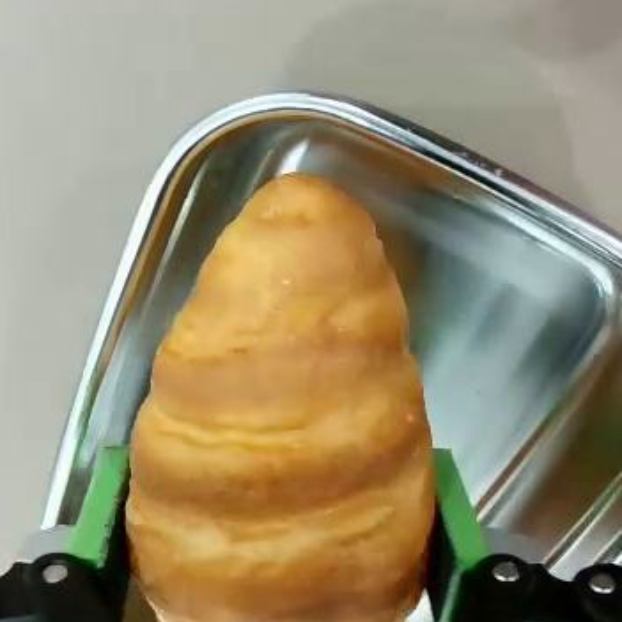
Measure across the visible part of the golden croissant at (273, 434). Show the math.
True size ≈ 5.3 cm
Edge pixels: (135, 434), (429, 434)
Size in the image = 429 − 135 = 294 px
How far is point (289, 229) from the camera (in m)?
0.10
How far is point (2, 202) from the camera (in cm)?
18.1
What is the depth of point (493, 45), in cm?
14.3
